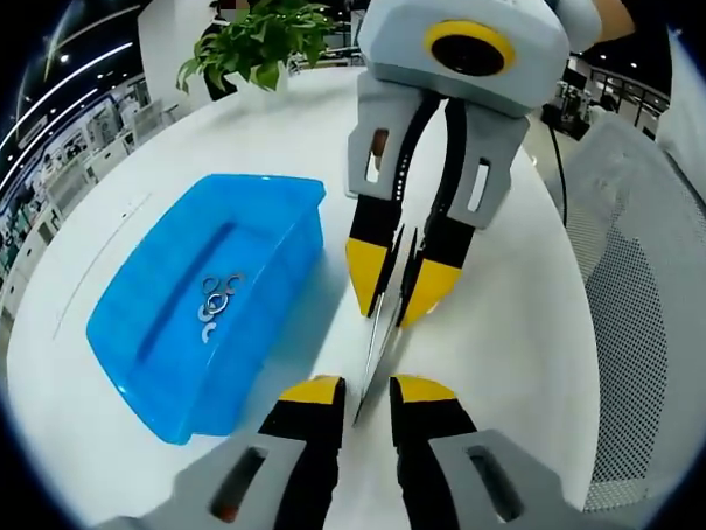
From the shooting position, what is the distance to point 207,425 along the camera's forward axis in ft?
0.262

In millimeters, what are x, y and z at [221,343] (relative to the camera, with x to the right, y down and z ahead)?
(-55, 32, 88)

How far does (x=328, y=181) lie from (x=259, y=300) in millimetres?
169

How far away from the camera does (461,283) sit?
0.157m

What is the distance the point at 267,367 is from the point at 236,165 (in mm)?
284

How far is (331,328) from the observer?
0.466ft

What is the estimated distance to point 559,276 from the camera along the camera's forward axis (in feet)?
0.501

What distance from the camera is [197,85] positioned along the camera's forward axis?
171.9 cm

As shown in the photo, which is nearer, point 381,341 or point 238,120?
point 381,341

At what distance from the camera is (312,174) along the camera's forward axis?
0.258 meters

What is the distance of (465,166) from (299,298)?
12.4cm

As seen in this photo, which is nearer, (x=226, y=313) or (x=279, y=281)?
(x=226, y=313)

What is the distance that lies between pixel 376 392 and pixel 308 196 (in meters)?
0.126

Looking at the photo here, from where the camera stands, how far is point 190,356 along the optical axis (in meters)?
0.127

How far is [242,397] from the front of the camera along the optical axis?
0.359ft

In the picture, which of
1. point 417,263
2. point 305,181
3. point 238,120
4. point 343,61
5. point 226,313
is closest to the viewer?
point 226,313

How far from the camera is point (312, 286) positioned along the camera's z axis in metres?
0.163

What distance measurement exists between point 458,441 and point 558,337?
0.129m

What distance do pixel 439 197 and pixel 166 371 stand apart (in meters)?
0.199

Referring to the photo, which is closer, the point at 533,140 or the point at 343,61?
the point at 343,61

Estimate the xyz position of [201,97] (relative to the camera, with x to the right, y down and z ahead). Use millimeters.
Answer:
(-1670, -1798, 1828)

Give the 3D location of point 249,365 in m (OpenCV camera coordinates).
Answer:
(-0.055, 0.052, 0.113)

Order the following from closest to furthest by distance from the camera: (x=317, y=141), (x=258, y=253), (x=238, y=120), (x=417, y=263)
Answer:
(x=417, y=263) < (x=258, y=253) < (x=317, y=141) < (x=238, y=120)
